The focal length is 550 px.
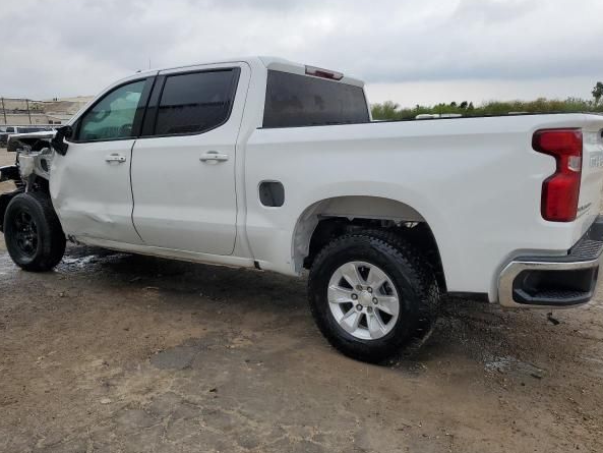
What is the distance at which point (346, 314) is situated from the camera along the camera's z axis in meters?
3.67

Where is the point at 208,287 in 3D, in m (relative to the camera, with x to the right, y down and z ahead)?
(-0.91, 0.60, 5.38)

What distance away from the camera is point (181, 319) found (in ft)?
14.8

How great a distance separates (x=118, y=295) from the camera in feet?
16.8

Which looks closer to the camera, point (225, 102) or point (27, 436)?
point (27, 436)

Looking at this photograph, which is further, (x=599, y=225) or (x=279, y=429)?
(x=599, y=225)

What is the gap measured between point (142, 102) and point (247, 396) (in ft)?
8.90

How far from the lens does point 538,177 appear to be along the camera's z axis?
9.27 feet

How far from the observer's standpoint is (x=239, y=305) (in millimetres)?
4838

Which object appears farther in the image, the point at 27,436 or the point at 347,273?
the point at 347,273

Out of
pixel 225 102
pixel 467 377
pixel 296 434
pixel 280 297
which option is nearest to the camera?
pixel 296 434

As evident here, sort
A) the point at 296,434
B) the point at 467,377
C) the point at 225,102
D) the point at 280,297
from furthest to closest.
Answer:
the point at 280,297, the point at 225,102, the point at 467,377, the point at 296,434

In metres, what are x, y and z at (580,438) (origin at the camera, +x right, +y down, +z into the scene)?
(1.42, 1.08, 2.77)

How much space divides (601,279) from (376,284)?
4.37ft

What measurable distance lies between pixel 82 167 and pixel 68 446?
9.61ft

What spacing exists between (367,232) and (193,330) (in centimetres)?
162

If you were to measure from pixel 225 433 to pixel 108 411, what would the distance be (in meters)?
0.71

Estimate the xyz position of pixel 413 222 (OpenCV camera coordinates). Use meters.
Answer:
(0.74, -0.03, 3.64)

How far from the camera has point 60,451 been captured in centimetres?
268

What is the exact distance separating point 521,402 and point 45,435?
2.60 metres

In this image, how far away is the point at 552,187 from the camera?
280 centimetres

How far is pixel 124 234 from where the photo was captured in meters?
4.83

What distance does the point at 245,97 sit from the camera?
4.05 meters
